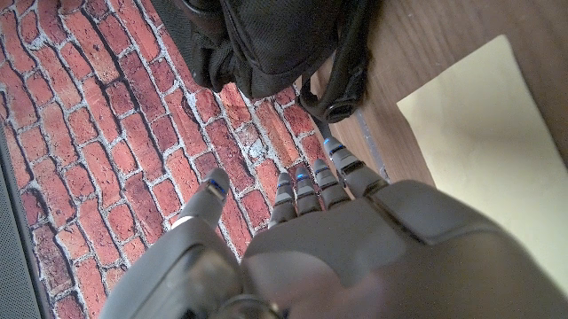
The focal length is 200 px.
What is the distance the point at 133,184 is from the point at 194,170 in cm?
17.6

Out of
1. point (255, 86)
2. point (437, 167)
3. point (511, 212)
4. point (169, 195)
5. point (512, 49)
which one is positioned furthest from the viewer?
point (169, 195)

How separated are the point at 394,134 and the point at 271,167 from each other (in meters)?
0.364

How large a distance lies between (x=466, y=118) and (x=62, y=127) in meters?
0.862

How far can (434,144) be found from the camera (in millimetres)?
149

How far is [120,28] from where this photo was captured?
1.804 feet

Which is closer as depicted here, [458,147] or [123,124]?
[458,147]

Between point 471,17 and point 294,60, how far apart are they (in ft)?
0.304

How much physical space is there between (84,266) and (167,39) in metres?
0.613

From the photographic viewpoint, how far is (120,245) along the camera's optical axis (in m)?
0.536

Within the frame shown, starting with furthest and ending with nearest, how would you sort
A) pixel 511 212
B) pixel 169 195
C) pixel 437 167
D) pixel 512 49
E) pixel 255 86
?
pixel 169 195 > pixel 255 86 > pixel 437 167 > pixel 511 212 > pixel 512 49

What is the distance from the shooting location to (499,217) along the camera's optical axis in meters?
0.122

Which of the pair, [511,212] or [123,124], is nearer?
[511,212]

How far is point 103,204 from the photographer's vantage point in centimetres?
54.4

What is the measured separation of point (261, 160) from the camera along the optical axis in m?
0.533

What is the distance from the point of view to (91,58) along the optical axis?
55.9 cm

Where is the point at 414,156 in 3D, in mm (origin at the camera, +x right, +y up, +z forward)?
(121, 7, 177)

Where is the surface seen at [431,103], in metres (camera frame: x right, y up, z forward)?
(0.106, 0.039, 0.137)

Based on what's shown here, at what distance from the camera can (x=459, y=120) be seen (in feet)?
0.402

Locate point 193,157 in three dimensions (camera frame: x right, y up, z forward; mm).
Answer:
(-236, 18, 543)

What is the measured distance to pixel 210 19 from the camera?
153 millimetres

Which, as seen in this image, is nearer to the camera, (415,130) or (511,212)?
(511,212)

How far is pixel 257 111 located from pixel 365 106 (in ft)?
1.182
